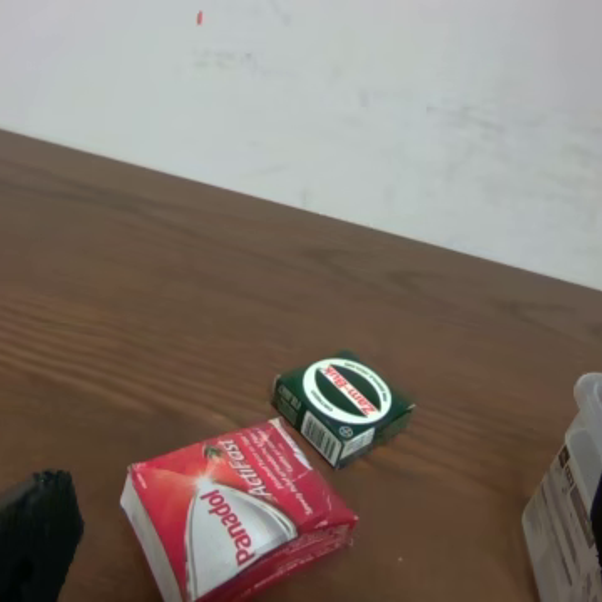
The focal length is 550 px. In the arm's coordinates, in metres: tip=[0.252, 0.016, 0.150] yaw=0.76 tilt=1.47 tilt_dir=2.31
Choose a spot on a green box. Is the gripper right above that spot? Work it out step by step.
Green box: pixel (336, 400)
Going straight down, the gripper lands: below the image
Offset right in the image ≈ 0.041 m
Offset up in the image ≈ 0.183 m
Image right, in the arm's axes = (cos(yaw), sin(yaw)) = (cos(0.76), sin(0.76)) = (0.725, 0.689)
Image up, in the arm's axes = (-sin(yaw), cos(yaw)) = (-0.689, 0.725)
Move = offset right * image right + offset up * image up = 0.041 * (0.725, 0.689) + 0.183 * (-0.689, 0.725) = (-0.096, 0.161) m
New position = tip + move = (0.252, 0.016) + (-0.096, 0.161) = (0.156, 0.177) m
Length of the move = sqrt((-0.096)^2 + 0.161^2) = 0.187 m
Lined up (within 0.02 m)? 0.187 >= 0.02, so no
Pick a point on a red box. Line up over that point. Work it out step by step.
Red box: pixel (239, 515)
Going straight down, the gripper lands: below the image
Offset right in the image ≈ -0.005 m
Offset up in the image ≈ 0.086 m
Image right, in the arm's axes = (cos(yaw), sin(yaw)) = (cos(0.76), sin(0.76)) = (0.725, 0.689)
Image up, in the arm's axes = (-sin(yaw), cos(yaw)) = (-0.689, 0.725)
Move = offset right * image right + offset up * image up = -0.005 * (0.725, 0.689) + 0.086 * (-0.689, 0.725) = (-0.063, 0.059) m
New position = tip + move = (0.252, 0.016) + (-0.063, 0.059) = (0.189, 0.075) m
Length of the move = sqrt((-0.063)^2 + 0.059^2) = 0.086 m
Lined up to begin with (within 0.02 m)? 0.086 >= 0.02, so no
